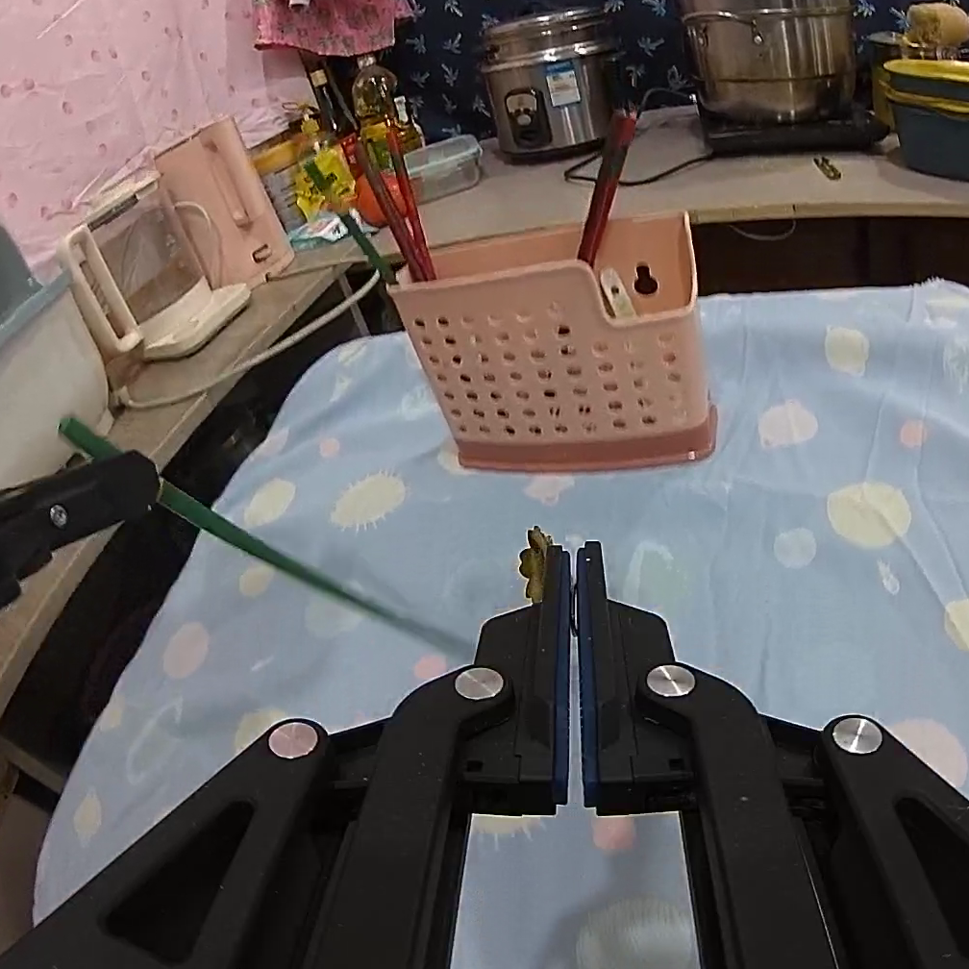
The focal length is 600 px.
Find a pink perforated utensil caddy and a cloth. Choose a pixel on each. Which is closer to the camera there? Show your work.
Pink perforated utensil caddy: pixel (541, 382), depth ≈ 36.6 cm
Cloth: pixel (920, 534), depth ≈ 28.7 cm
Comparison: 28.7 < 36.6
Closer: cloth
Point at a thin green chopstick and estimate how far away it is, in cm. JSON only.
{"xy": [445, 642], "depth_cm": 31.4}
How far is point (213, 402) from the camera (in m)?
0.523
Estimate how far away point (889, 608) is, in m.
0.261
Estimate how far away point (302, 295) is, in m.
0.653
